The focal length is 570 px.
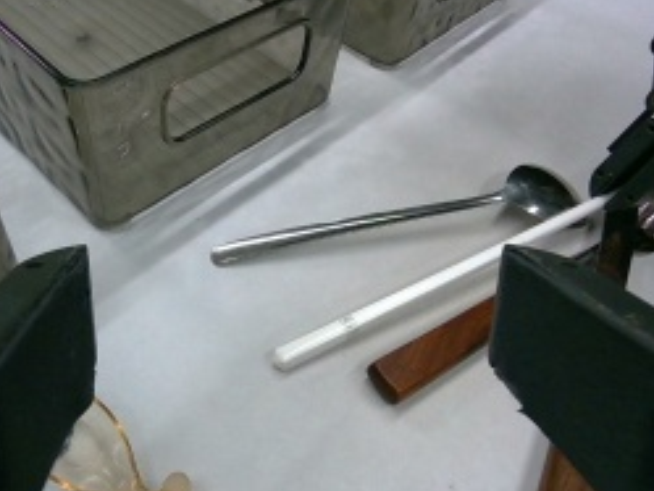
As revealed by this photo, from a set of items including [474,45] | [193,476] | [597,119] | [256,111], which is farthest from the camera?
[474,45]

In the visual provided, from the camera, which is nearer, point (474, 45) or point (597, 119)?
point (597, 119)

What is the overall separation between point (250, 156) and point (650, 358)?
227mm

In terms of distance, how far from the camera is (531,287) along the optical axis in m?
0.091

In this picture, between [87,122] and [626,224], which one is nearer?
[87,122]

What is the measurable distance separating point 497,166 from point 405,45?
0.093 meters

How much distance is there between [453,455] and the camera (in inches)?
7.96

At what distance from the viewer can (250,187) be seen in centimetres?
26.5

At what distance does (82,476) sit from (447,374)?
13.4cm

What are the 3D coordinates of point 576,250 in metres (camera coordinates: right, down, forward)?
(0.111, 0.002, 0.274)

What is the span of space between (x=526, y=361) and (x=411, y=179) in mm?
200

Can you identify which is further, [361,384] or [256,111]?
[256,111]

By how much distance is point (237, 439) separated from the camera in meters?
0.191

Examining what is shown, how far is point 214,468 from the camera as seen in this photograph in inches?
7.22

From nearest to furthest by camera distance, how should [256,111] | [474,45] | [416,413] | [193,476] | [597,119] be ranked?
[193,476] < [416,413] < [256,111] < [597,119] < [474,45]

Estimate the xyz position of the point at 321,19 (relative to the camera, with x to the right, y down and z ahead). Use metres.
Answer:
(-0.003, -0.102, 0.258)

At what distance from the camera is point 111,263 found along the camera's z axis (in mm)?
225

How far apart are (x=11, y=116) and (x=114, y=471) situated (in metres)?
0.159

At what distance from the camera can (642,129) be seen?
0.257 meters

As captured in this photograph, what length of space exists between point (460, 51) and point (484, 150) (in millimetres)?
93

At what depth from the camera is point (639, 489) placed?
0.245ft

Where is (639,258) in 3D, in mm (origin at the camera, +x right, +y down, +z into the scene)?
(139, 6, 277)

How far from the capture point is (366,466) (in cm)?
19.4
